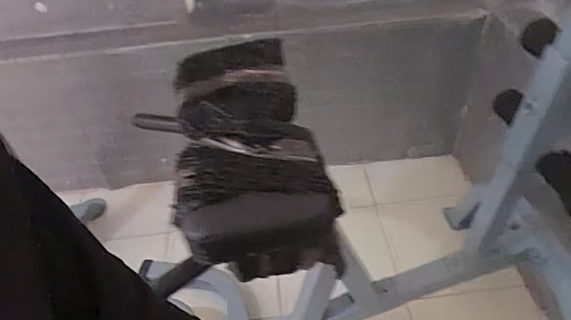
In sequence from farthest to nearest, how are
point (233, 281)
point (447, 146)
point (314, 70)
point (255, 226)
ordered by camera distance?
1. point (447, 146)
2. point (314, 70)
3. point (233, 281)
4. point (255, 226)

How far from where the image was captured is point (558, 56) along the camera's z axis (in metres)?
0.732

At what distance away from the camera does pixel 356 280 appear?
116.3 centimetres

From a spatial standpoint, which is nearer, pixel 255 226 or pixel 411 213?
pixel 255 226

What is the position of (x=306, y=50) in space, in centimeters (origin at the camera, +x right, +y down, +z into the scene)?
(7.1, -36.8, 144.8)

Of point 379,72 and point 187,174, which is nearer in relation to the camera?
point 187,174

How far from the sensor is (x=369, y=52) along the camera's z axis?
4.888 ft

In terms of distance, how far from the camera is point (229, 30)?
1435mm

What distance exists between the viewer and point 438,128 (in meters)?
1.656

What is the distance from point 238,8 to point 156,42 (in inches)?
11.48

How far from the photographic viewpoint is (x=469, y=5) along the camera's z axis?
1324 millimetres

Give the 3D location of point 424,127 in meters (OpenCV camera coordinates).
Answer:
(0.536, -0.126, 1.668)

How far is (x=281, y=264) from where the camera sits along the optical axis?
73.1 centimetres

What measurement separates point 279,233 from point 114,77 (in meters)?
1.166

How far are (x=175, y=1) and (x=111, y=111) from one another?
1.602 feet

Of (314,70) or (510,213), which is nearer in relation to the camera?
(510,213)

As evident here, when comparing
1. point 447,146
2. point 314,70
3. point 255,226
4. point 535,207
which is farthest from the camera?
point 447,146

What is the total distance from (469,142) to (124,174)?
53.76 inches

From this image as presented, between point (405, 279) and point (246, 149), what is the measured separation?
725 millimetres

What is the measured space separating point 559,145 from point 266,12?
36.88 inches

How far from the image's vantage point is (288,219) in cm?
56.9

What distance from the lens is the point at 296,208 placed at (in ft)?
1.863

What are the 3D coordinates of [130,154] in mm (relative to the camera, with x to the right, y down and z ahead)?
(-616, -23, 1708)
